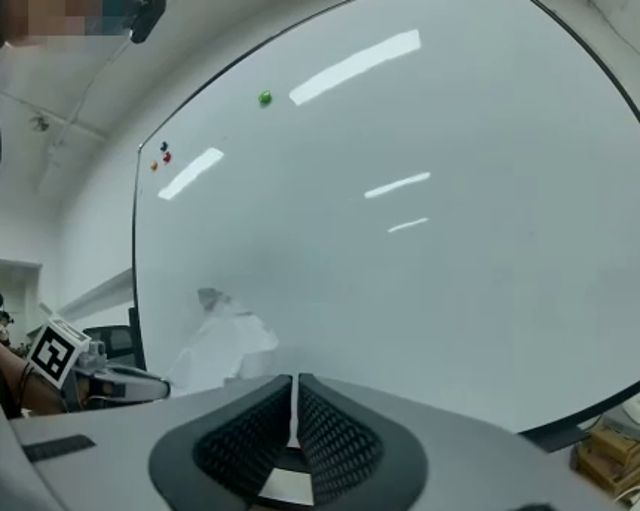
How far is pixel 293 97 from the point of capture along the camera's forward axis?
15.09 inches

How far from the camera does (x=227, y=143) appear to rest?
43.6 centimetres

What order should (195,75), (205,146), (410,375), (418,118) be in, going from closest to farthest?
(410,375), (418,118), (205,146), (195,75)

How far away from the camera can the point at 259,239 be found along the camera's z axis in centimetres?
37.1

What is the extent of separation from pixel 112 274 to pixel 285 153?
65.83 inches

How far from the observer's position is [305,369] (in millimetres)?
313

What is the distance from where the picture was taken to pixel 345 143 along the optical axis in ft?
1.096

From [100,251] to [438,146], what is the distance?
218.6 cm

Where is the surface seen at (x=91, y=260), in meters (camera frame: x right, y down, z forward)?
(-1.955, 0.016, 1.373)

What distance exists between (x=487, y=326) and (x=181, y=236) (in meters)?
0.580

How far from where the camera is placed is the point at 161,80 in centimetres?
136.0

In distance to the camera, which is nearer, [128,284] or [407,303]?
[407,303]

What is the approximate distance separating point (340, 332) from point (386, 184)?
215 mm

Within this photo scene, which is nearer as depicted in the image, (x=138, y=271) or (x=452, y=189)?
(x=452, y=189)

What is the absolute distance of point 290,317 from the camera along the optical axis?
333 millimetres

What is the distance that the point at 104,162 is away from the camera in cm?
151.2

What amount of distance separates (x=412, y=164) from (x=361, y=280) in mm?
176

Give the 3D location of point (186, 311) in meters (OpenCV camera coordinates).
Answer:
(-0.287, 0.119, 0.424)

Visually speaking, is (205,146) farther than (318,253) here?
Yes

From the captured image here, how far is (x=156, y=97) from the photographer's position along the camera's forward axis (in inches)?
52.92

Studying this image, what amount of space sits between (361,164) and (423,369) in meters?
0.295

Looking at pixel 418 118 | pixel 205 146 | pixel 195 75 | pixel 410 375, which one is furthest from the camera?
pixel 195 75

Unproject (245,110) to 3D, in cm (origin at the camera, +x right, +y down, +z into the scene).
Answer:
(-15.6, -32.0, 43.0)
